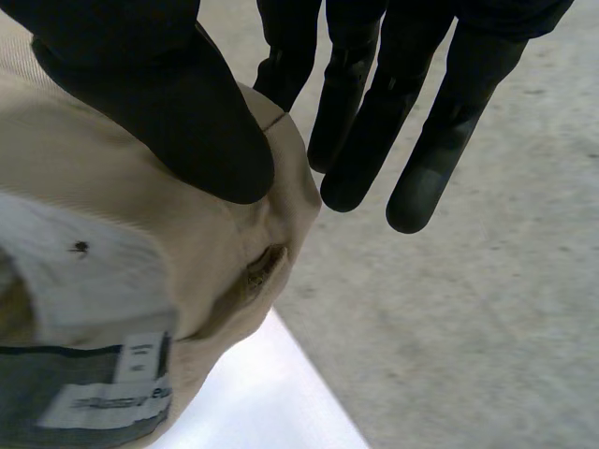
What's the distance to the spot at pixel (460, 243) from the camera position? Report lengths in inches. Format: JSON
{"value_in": 23.7}
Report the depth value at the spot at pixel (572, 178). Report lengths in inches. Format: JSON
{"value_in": 21.9}
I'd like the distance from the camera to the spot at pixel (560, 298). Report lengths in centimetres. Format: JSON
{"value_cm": 55.6}
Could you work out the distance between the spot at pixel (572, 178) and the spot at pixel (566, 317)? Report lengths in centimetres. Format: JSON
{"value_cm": 21.2}
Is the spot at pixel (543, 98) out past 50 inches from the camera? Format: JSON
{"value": false}
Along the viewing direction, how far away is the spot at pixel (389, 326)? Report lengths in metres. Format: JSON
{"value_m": 0.630}
